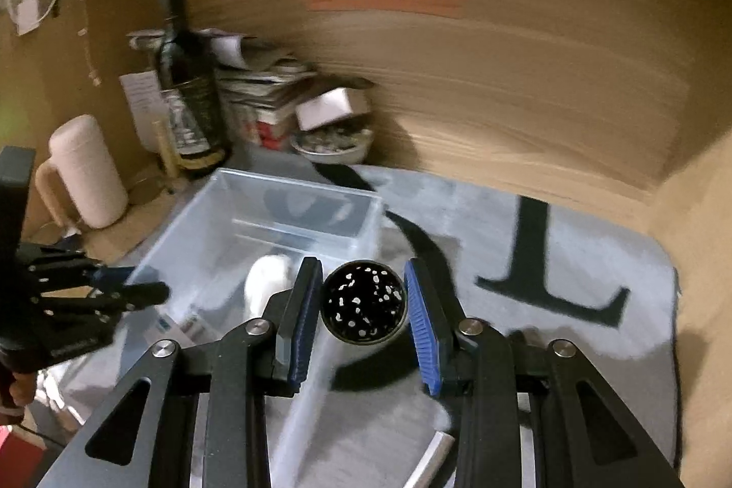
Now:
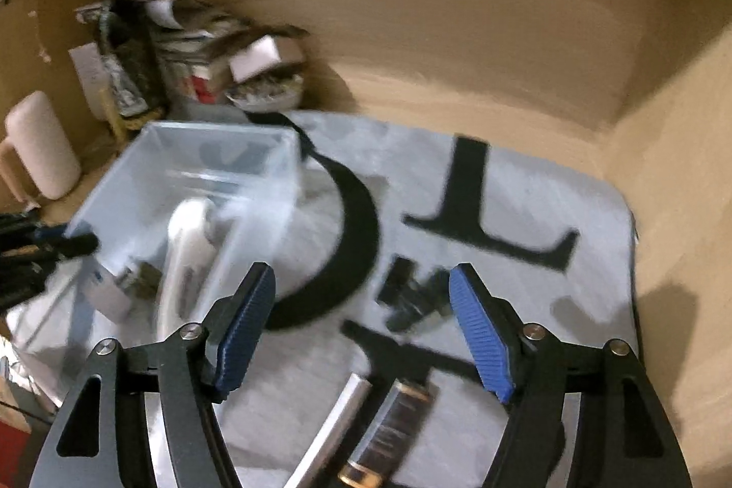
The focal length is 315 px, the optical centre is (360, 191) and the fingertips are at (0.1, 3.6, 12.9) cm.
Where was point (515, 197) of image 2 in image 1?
[574, 257]
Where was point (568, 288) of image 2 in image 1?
[619, 341]
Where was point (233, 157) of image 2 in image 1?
[304, 211]
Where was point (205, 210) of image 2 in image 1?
[285, 268]
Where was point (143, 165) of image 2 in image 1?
[209, 211]
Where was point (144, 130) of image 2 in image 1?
[212, 176]
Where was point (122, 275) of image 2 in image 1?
[186, 323]
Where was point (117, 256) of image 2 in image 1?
[178, 303]
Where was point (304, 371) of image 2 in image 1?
[387, 429]
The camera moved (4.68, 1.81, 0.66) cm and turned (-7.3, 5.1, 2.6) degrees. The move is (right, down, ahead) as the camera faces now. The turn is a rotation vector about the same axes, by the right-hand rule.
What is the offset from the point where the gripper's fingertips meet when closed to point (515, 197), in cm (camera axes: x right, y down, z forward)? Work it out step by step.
In image 1: (574, 257)
Lens distortion: too large to triangulate
Depth by eye ≈ 29.3 cm
Right of the camera ≈ 15.8 cm
Down from the camera ≈ 0.6 cm
From the fingertips = (right, down, depth) - fingertips = (15.8, 0.6, 29.3) - (0.1, 3.6, 12.9) = (15.7, -3.0, 16.4) cm
Is that point where the fingertips would close? no
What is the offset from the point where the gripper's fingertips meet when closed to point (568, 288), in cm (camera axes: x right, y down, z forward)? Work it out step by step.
In image 1: (619, 341)
Lens distortion: too large to triangulate
Depth by eye ≈ 22.0 cm
Right of the camera ≈ 18.0 cm
Down from the camera ≈ 8.4 cm
From the fingertips = (right, down, depth) - fingertips = (18.0, 8.4, 22.0) - (0.1, 3.6, 12.9) = (17.9, 4.8, 9.1) cm
Is that point where the fingertips would close? no
